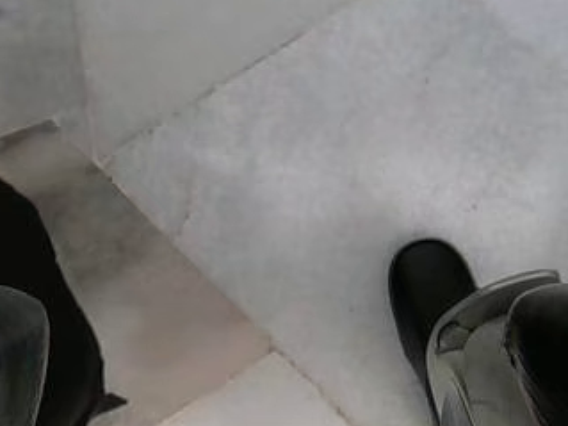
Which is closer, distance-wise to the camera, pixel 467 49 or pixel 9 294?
pixel 9 294

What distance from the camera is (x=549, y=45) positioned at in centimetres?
62.5

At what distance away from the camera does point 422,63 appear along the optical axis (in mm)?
633

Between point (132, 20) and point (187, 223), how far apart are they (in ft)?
0.616

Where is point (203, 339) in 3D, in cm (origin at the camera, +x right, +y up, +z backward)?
(-7.2, -11.3, -64.4)

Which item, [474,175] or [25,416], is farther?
[474,175]

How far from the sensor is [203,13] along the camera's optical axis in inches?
25.59

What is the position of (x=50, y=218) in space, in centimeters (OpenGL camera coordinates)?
(-21.7, -0.5, -66.6)

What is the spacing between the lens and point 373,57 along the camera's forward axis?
25.04 inches

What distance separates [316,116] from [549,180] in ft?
0.656

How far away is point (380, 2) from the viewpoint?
0.636m

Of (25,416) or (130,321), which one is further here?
(130,321)

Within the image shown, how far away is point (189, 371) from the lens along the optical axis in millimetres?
645

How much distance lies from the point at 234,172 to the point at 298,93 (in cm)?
8.7

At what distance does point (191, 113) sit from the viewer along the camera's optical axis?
65.0 centimetres

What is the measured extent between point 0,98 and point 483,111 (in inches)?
17.01

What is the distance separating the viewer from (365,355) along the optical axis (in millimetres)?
627

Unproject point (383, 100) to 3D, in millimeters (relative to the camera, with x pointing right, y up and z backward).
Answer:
(83, 94, -634)

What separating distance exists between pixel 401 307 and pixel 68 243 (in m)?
0.305

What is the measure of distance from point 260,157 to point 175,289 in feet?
0.458

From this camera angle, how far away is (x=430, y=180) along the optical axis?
0.629 metres
